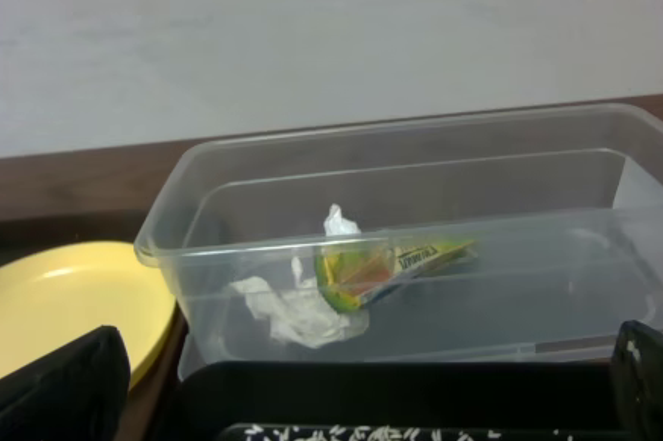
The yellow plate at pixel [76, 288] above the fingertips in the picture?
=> yes
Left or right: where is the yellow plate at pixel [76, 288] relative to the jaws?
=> left
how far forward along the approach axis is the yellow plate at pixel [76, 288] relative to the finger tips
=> 0.241 m
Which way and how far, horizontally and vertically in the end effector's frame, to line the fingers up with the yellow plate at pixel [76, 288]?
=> left 0.223 m; down 0.158 m
